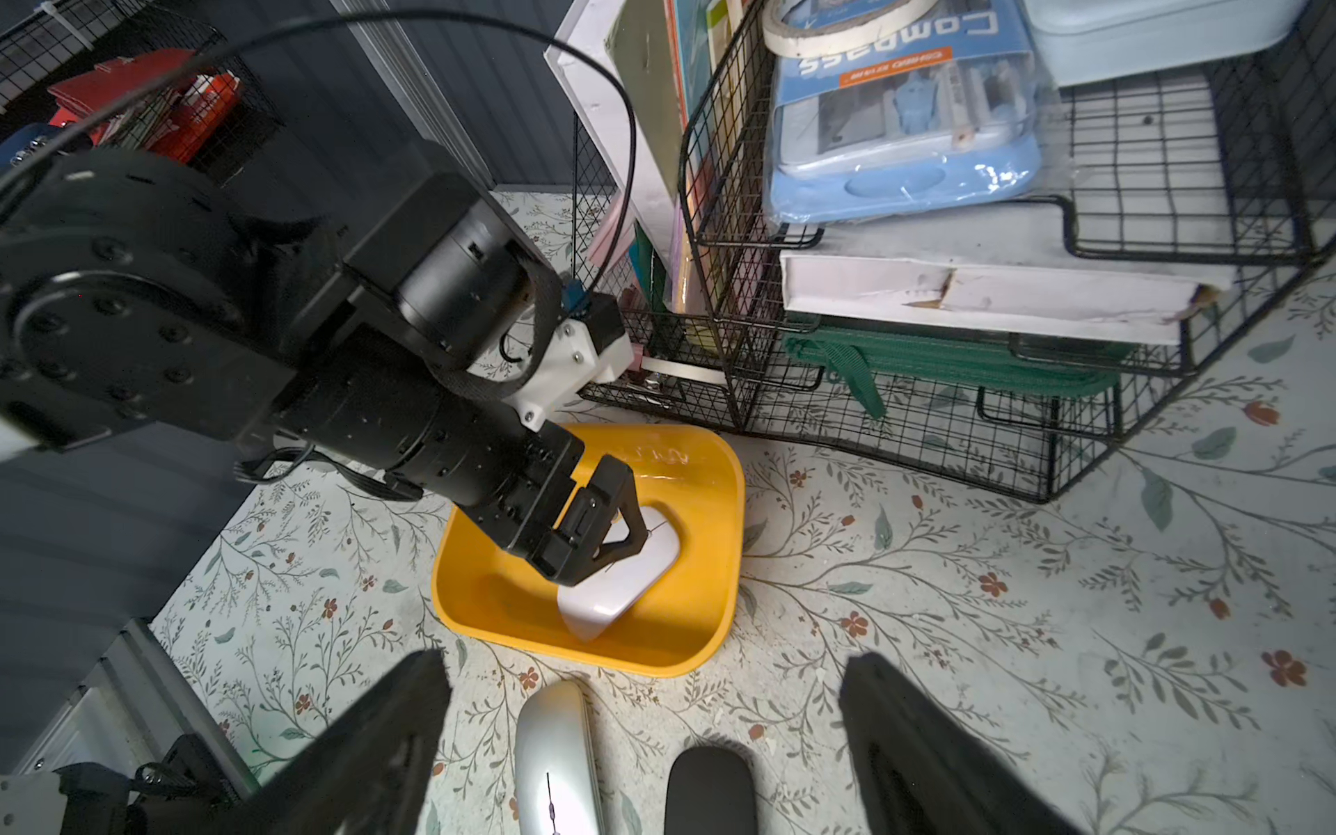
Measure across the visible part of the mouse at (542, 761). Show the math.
Physical size ≈ 5.7 cm
Edges: (514, 764), (592, 756)
Apparent size = √((592 − 514)² + (764 − 756)²) = 78 px
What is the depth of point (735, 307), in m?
0.363
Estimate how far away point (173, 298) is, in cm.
13.0
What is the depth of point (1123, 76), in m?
0.204
